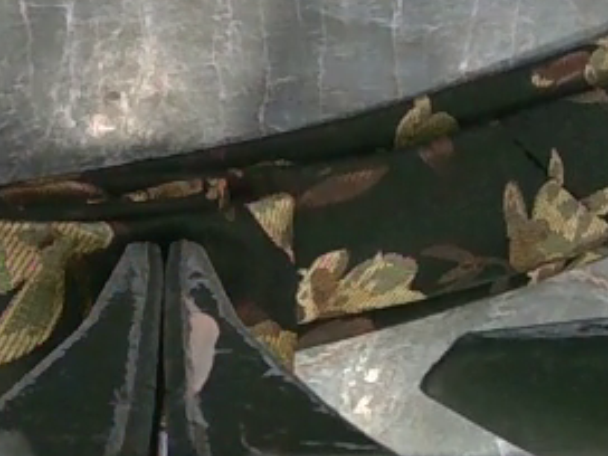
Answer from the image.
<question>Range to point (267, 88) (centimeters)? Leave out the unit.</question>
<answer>17</answer>
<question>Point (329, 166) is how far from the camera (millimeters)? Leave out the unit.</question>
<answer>175</answer>
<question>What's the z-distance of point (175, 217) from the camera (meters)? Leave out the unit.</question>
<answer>0.16</answer>
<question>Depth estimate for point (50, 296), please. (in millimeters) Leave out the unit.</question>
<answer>150</answer>
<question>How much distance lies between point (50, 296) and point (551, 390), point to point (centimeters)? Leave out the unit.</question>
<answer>8</answer>
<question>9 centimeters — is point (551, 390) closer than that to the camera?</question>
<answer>no</answer>
